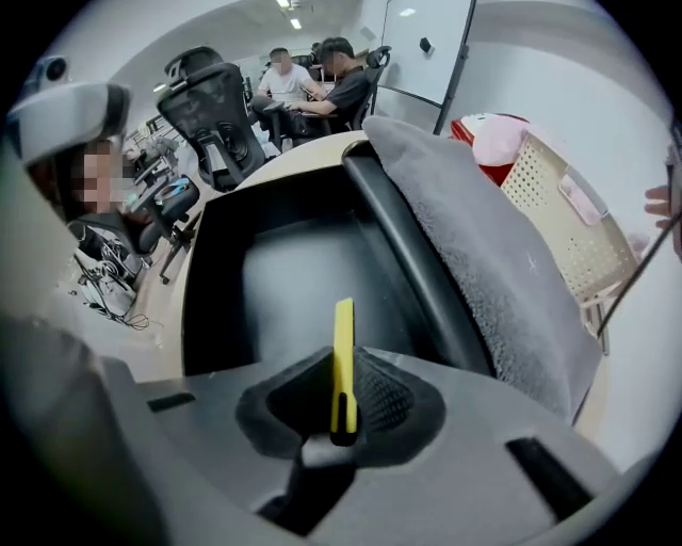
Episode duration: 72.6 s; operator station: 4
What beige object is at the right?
Basket
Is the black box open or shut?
Open at the top
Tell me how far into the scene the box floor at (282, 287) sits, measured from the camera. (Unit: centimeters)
13.0
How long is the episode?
The episode is 72.6 s long.
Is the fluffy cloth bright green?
No, the fluffy cloth is grey.
